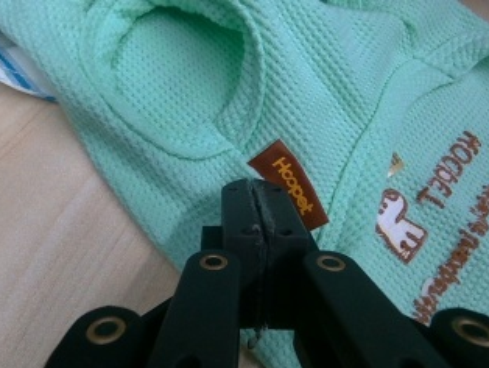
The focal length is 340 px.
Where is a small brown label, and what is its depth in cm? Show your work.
Position in the image: (277, 166)
Opposite edges: (264, 151), (327, 221)
Size in the image = √((327 − 264)² + (221 − 151)²) = 94 px
Actual size ≈ 2.8 cm
Distance from the camera = focal length × actual size / size in the image = 340 × 2.8 / 94 = 10.1 cm
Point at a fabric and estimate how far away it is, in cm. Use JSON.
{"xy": [190, 80], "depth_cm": 12.8}
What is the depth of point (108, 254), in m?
0.106
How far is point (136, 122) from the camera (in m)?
0.116
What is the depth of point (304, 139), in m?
0.110
